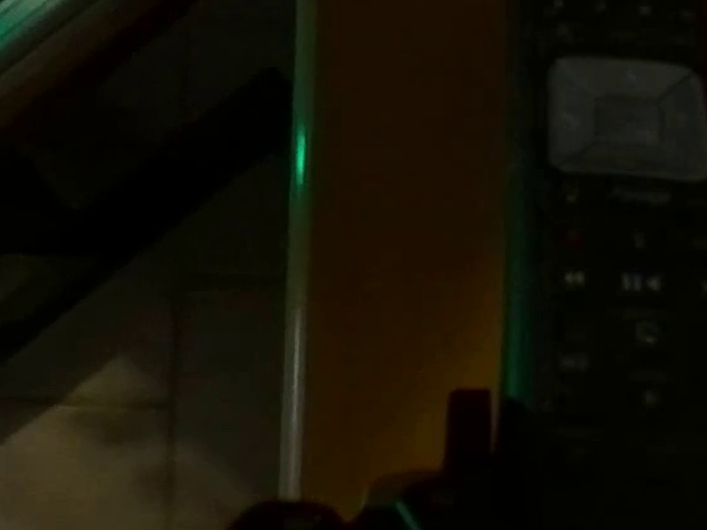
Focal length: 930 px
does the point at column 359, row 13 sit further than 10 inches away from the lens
Yes.
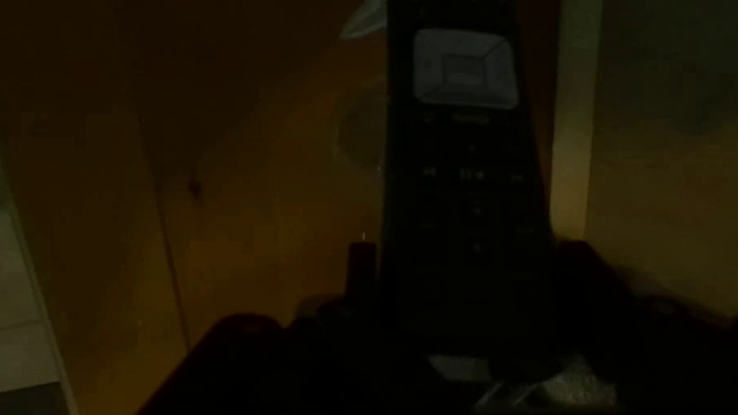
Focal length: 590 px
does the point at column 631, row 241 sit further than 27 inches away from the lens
No.
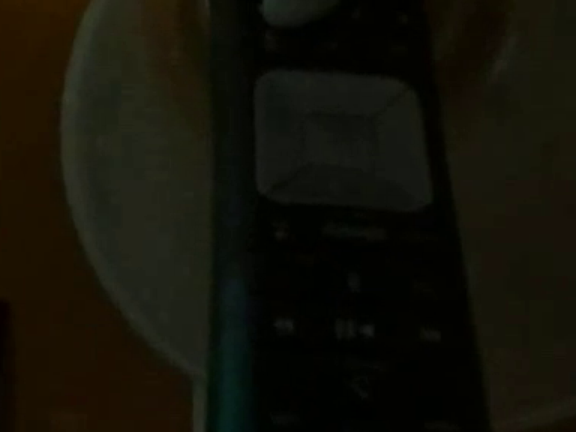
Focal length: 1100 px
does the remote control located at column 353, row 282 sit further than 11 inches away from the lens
No.
